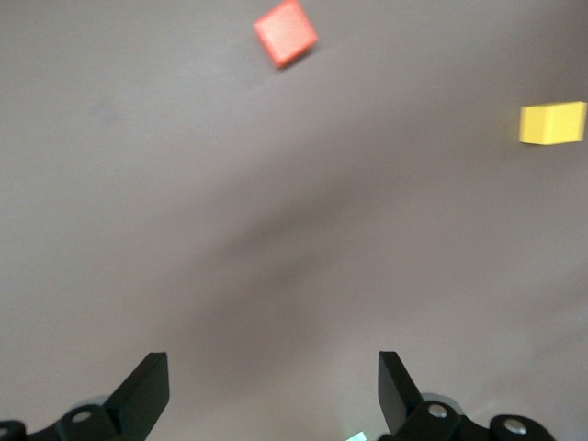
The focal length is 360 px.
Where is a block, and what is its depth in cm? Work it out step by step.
Location: (554, 123)
Opposite edges: (553, 103), (553, 144)
Span in pixels = 144 - 103 = 41 px
Real span ≈ 5.2 cm
Depth = focal length * real span / span in pixels = 360 * 5.2 / 41 = 45.7 cm
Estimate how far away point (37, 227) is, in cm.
45.8
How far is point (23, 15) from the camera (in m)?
0.39
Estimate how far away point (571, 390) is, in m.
0.66
